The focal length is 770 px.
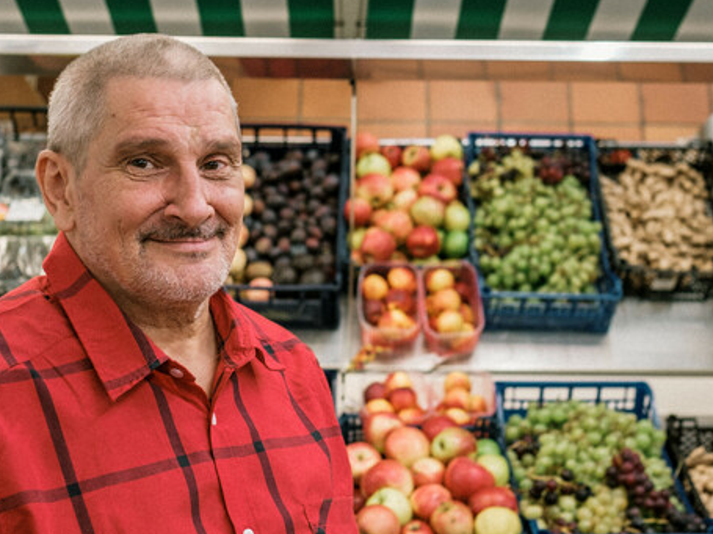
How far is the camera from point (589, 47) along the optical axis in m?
2.20

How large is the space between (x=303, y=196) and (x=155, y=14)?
3.50 ft

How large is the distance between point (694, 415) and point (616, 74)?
129cm

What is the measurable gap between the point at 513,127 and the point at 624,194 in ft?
6.03

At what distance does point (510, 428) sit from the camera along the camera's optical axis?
2670mm

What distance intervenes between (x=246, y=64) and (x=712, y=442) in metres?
2.03

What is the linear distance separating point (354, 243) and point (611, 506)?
1.37 m

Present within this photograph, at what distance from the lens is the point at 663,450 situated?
2634 millimetres

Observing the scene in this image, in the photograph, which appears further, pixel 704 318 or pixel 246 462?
pixel 704 318

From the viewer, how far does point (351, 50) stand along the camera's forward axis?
7.23 ft

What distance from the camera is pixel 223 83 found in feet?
4.30

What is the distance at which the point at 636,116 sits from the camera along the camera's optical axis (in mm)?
5270

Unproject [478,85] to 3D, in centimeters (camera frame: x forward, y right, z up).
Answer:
(536, 85, 127)

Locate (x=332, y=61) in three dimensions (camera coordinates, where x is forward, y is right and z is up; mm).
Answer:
(2230, -69, 600)

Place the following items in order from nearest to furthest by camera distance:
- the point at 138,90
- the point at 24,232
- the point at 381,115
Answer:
the point at 138,90 < the point at 24,232 < the point at 381,115

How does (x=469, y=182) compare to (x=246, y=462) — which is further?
(x=469, y=182)

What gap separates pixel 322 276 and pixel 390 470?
0.77 meters

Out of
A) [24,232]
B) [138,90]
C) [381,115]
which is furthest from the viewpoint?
[381,115]

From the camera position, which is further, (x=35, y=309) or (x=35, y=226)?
(x=35, y=226)

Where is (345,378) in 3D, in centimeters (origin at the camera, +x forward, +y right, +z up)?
(282, -4, -41)

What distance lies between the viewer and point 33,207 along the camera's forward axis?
2926mm

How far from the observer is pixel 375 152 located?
345 cm

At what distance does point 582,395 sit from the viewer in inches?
111
